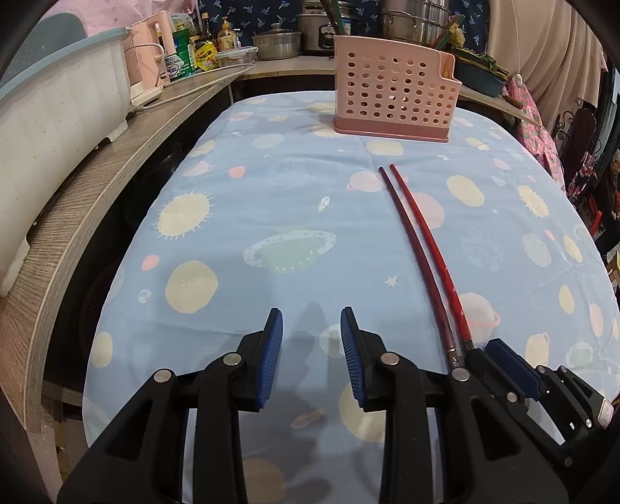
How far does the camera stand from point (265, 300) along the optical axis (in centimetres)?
16.5

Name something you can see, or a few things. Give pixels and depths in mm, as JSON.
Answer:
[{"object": "bench", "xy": [271, 193], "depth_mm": 232}]

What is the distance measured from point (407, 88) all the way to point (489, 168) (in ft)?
0.547

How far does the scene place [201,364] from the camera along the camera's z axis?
0.446ft

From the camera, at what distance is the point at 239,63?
1.927 ft

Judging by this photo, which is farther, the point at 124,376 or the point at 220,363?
the point at 124,376

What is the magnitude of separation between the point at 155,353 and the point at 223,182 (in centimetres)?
19.0

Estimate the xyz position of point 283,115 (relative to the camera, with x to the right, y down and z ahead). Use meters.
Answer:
(-0.048, -0.235, 0.362)

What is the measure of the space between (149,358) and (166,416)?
0.401 ft

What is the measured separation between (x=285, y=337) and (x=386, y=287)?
3.17 inches

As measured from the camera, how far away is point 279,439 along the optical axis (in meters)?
0.108

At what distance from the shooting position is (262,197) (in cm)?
23.0

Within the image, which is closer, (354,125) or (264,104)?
(354,125)

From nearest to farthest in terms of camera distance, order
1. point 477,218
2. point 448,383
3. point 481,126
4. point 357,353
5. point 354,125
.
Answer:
point 448,383, point 357,353, point 477,218, point 354,125, point 481,126

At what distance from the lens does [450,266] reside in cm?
17.5

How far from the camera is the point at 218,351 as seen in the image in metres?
0.142

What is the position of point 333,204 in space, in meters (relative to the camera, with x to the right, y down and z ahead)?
(0.021, -0.044, 0.220)

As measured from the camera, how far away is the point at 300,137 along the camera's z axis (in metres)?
0.303
